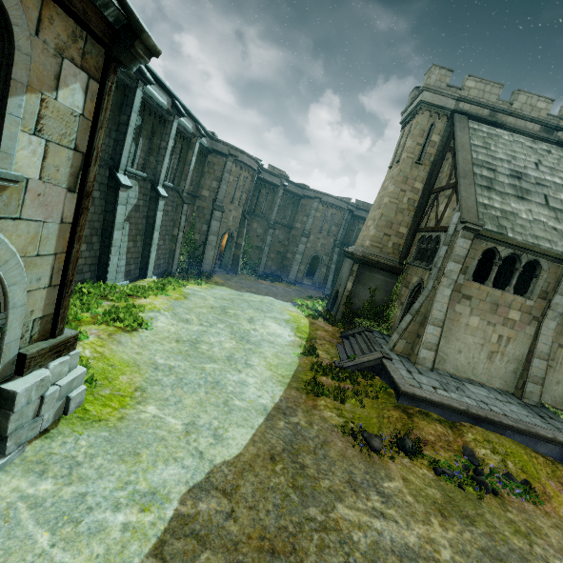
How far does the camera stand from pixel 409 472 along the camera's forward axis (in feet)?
27.7

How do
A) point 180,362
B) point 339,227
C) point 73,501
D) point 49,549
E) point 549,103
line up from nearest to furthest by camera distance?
1. point 49,549
2. point 73,501
3. point 180,362
4. point 549,103
5. point 339,227

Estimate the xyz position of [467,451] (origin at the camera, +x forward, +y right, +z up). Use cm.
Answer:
(970, 585, -534)

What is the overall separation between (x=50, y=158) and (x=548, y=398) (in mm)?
19869

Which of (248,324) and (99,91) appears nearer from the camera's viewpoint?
(99,91)

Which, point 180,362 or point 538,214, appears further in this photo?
point 538,214

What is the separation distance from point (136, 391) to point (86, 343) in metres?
2.39

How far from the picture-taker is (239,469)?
676 cm

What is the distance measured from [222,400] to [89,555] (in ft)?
15.3

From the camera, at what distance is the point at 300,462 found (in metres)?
7.57

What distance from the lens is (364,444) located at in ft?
29.4

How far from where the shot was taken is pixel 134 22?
187 inches

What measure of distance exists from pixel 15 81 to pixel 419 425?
41.8 feet

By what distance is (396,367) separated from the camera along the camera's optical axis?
1300 centimetres

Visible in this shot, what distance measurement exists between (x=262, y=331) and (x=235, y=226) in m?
14.6

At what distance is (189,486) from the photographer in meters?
5.99

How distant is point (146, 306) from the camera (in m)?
13.2

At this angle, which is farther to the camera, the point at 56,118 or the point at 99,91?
the point at 99,91

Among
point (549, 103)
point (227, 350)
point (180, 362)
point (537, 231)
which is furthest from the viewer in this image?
point (549, 103)

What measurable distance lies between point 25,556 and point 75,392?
110 inches

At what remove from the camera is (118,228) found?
1373 cm

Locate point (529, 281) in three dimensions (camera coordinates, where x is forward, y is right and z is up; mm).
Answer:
(19095, 15518, 9)

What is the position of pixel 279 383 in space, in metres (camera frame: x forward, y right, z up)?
(11.02, -0.07, -3.66)
